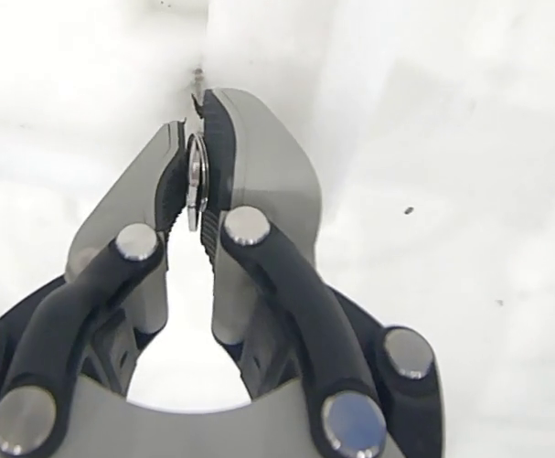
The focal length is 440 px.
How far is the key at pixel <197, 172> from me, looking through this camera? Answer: about 11.4 cm
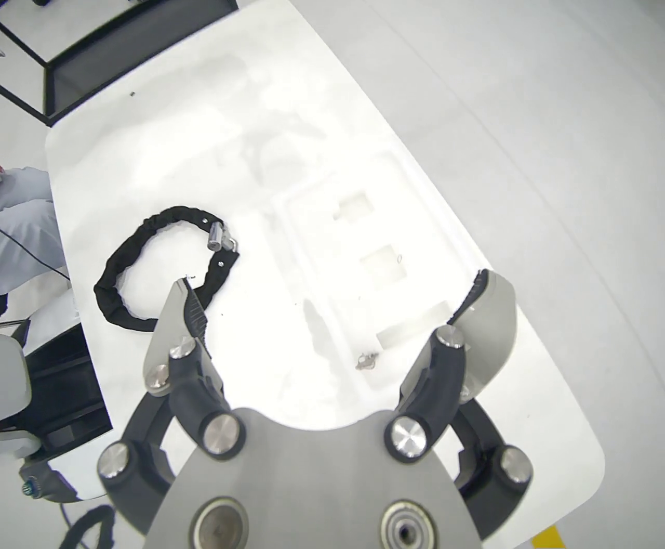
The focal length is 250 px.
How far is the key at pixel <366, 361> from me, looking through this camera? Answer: about 30.0 cm
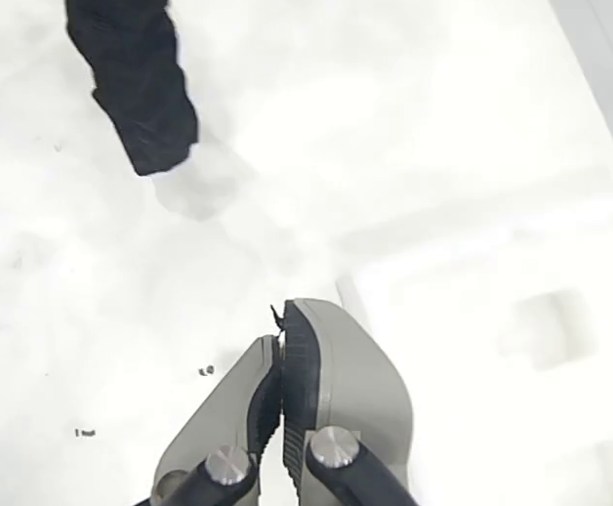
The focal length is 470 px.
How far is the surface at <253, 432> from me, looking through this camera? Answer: about 9.4 cm
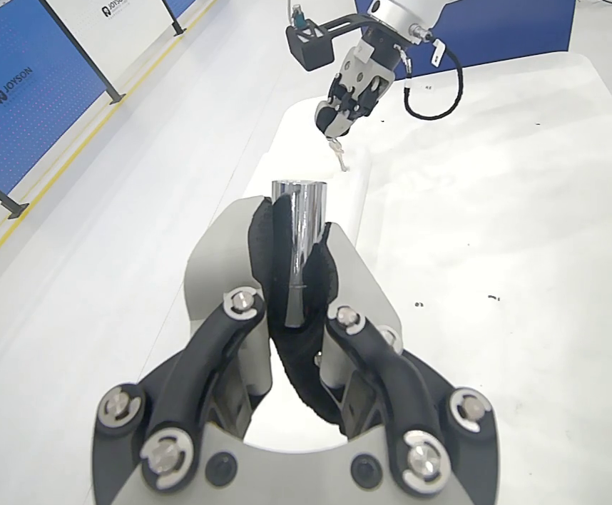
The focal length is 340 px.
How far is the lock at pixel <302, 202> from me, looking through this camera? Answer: about 12.0 cm
